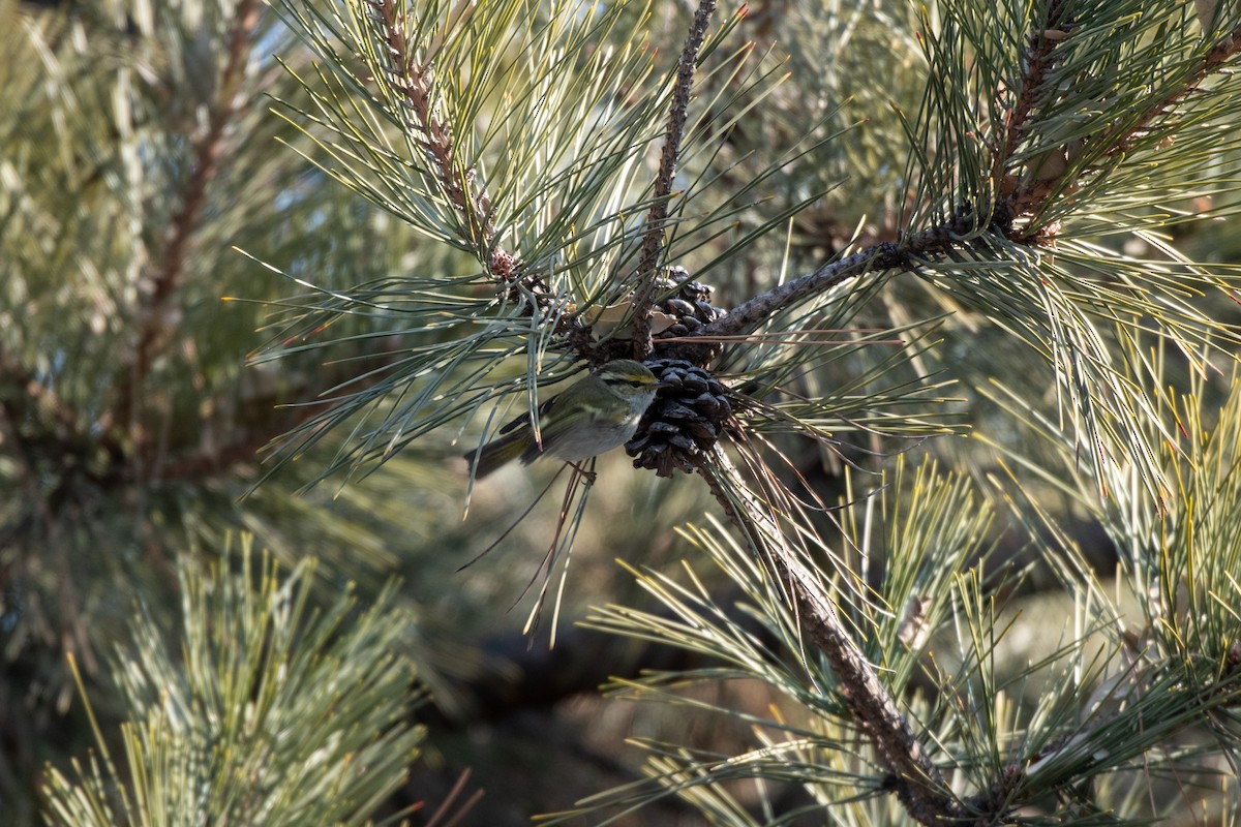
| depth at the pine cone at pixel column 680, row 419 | 26.2 inches |
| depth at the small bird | 27.4 inches |
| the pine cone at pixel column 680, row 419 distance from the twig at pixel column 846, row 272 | 3.7 inches |
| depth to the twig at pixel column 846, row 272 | 26.2 inches |
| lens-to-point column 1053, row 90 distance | 25.8 inches |
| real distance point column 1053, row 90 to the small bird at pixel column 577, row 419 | 9.5 inches |
